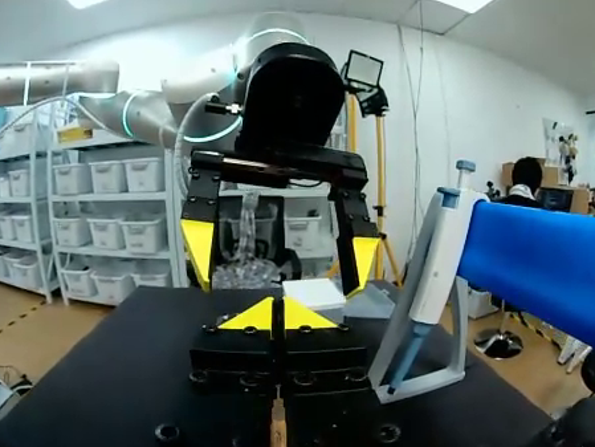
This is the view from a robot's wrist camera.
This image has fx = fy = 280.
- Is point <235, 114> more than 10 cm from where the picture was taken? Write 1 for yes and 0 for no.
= 1
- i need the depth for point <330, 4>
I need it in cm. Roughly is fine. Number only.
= 195
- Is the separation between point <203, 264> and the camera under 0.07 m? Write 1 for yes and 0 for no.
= 0
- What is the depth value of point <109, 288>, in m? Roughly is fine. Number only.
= 1.72
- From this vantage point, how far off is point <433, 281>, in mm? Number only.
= 213
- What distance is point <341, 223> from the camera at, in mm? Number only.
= 197
